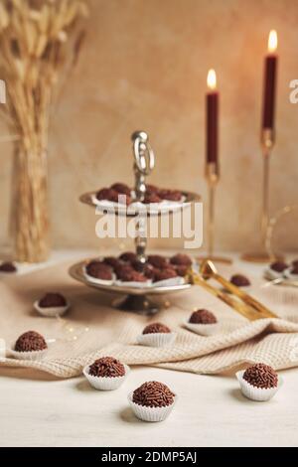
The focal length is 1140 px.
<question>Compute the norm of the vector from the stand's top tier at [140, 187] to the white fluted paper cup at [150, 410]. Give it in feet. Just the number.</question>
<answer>1.2</answer>
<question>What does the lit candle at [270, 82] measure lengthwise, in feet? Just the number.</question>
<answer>0.4</answer>
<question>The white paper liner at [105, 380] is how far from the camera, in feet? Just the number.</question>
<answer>3.7</answer>
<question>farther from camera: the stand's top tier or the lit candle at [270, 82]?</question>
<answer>lit candle</answer>
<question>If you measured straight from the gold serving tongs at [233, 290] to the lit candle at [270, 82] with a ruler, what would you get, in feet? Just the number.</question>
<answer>1.3</answer>
